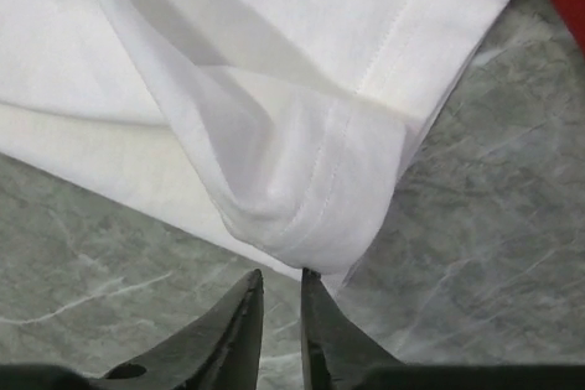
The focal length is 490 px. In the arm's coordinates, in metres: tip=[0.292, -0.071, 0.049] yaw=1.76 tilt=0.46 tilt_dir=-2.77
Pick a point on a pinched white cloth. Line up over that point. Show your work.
Pinched white cloth: pixel (244, 84)
Spot straight below the gripper: (293, 229)
Error right in the image ≈ -0.013 m
Error up in the image ≈ 0.056 m
Image right, in the arm's axes = (cos(yaw), sin(yaw)) = (cos(1.76), sin(1.76)) = (-0.188, 0.982)
Image up, in the arm's axes = (-sin(yaw), cos(yaw)) = (-0.982, -0.188)
Move = error right * image right + error up * image up = -0.013 * (-0.188, 0.982) + 0.056 * (-0.982, -0.188) = (-0.053, -0.023) m
New position = tip + move = (0.292, -0.071) + (-0.053, -0.023) = (0.239, -0.094) m
Distance to move = sqrt((-0.053)^2 + (-0.023)^2) = 0.058 m
Lined up before the move (within 0.02 m)? 0.058 >= 0.02, so no
